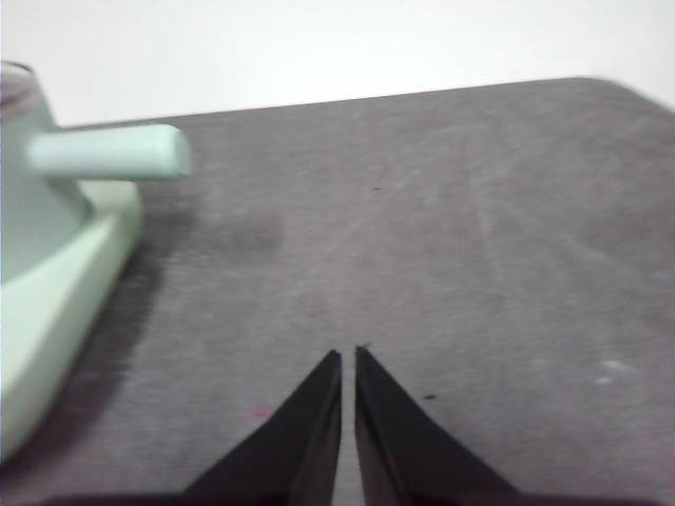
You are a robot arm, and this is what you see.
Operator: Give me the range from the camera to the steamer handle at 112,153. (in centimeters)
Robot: 25.9 cm
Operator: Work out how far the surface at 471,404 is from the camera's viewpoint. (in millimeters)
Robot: 243 mm
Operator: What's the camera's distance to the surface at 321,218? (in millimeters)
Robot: 406 mm
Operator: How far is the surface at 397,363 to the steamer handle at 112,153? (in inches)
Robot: 7.7 in
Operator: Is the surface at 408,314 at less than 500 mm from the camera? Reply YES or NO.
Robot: YES
